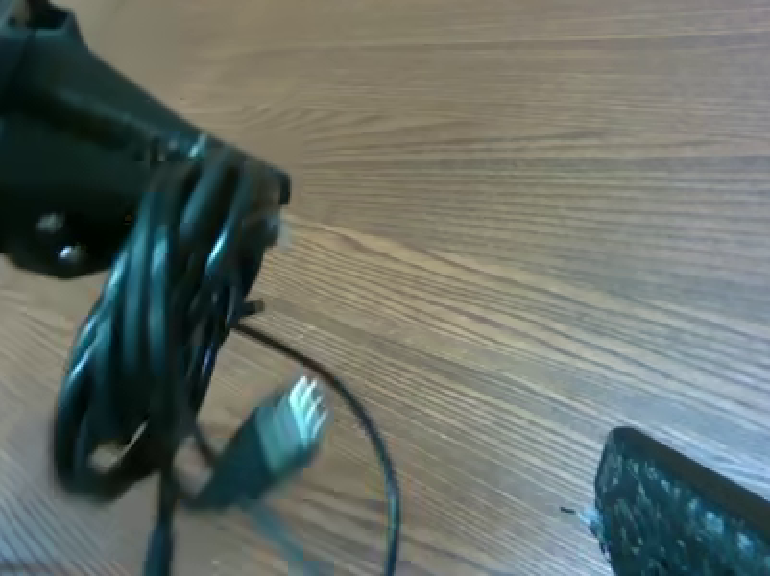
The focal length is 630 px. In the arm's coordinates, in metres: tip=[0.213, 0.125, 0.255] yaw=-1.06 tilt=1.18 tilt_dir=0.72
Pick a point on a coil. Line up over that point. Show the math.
Coil: at (152, 336)
Where the gripper would land: below the picture
Gap right in the picture: about -0.032 m
Gap up in the picture: about 0.028 m
Picture right, in the arm's axes = (cos(yaw), sin(yaw)) = (cos(-1.06), sin(-1.06)) = (0.489, -0.872)
Picture up, in the arm's axes = (-sin(yaw), cos(yaw)) = (0.872, 0.489)
Move = gap right * picture right + gap up * picture up = -0.032 * (0.489, -0.872) + 0.028 * (0.872, 0.489) = (0.009, 0.042) m
Goal = tip + move = (0.213, 0.125) + (0.009, 0.042) = (0.222, 0.167) m
Length of the move = sqrt(0.009^2 + 0.042^2) = 0.043 m
Already lined up (within 0.02 m)? 0.043 >= 0.02, so no
